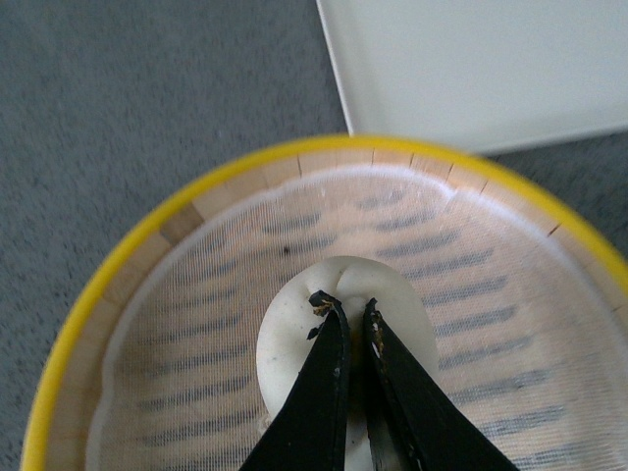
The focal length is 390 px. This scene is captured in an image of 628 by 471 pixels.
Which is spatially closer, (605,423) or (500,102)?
(605,423)

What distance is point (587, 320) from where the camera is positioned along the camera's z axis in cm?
15.2

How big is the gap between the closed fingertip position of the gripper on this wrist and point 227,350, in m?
0.09

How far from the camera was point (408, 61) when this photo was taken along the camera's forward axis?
0.28 m

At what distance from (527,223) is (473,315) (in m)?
0.05

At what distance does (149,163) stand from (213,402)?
0.17 metres

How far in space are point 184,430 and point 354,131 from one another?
0.632ft

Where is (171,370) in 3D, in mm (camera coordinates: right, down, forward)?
(-62, 56, 170)

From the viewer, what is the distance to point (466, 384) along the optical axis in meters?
0.16

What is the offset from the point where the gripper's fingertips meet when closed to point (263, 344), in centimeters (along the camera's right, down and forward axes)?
(-2.2, 0.6, 0.1)

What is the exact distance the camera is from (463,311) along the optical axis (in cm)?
17.4

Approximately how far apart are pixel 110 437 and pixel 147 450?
1.5 centimetres

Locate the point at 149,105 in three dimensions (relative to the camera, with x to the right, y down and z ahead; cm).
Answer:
(-12.0, -10.0, 28.6)

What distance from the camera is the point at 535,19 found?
0.29 m

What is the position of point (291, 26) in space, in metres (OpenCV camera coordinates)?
(-0.017, -0.171, 0.311)

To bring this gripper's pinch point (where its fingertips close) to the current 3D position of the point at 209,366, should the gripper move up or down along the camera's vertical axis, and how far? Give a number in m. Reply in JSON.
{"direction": "down", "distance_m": 0.033}

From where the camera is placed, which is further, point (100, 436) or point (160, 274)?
point (160, 274)

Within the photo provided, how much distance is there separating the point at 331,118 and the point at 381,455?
0.750ft

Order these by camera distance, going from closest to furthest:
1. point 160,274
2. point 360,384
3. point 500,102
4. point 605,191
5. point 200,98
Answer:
point 360,384 → point 160,274 → point 605,191 → point 500,102 → point 200,98

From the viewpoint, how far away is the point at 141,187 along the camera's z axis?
0.832 feet

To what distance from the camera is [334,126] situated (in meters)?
0.26

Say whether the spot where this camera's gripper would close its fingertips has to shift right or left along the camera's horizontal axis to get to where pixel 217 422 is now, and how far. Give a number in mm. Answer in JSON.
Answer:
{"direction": "left", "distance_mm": 48}

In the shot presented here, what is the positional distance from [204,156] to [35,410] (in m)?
0.17

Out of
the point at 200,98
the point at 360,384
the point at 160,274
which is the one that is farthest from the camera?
the point at 200,98

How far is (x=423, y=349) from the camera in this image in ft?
0.33

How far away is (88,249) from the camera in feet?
0.78
